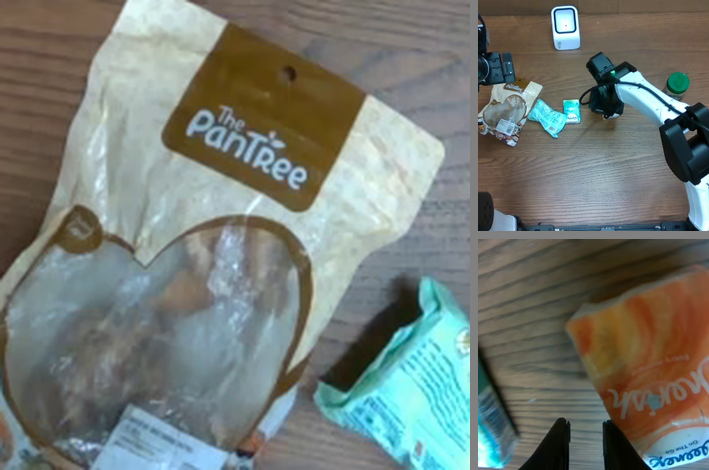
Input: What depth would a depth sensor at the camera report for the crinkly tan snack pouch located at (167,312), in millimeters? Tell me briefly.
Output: 312 mm, roughly.
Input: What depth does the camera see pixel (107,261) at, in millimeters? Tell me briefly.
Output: Depth: 317 mm.
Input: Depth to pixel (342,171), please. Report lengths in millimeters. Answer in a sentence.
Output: It's roughly 315 mm from the lens.
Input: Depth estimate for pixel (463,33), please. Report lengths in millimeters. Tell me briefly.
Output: Approximately 338 mm.
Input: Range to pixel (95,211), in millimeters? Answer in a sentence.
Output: I'd say 321 mm.
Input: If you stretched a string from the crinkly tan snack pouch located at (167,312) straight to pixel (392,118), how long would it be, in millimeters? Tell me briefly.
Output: Roughly 129 mm.
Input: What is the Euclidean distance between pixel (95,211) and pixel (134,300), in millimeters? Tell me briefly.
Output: Roughly 43 mm in a straight line.
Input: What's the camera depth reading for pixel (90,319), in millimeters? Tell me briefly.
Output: 312 mm from the camera.
